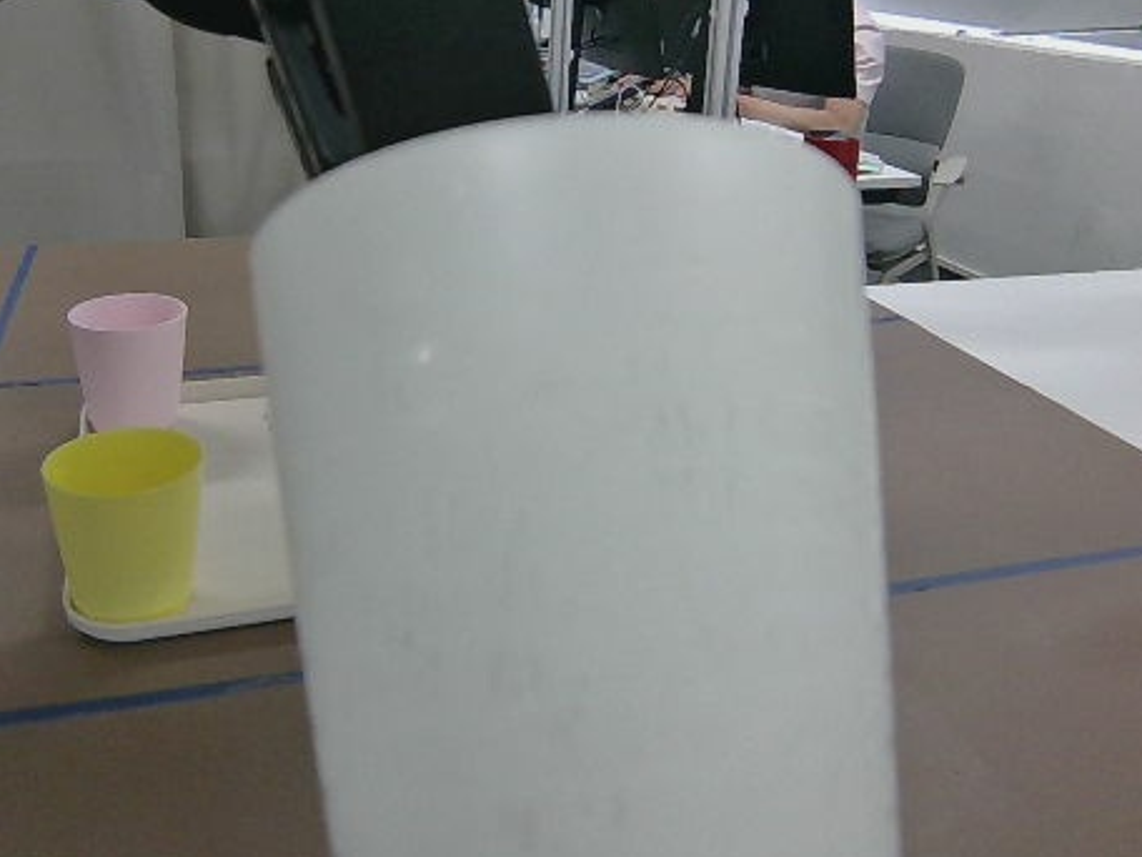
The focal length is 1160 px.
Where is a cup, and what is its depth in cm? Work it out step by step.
Pixel: (126, 484)
Edge pixels: (122, 429), (122, 622)
Span in the image = 622 - 429 = 193 px
Actual span ≈ 9.8 cm
Distance from the camera = focal length · actual span / span in the image = 1160 · 9.8 / 193 = 58.9 cm
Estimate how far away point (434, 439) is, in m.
0.13
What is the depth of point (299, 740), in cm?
51.1
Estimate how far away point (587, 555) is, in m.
0.13
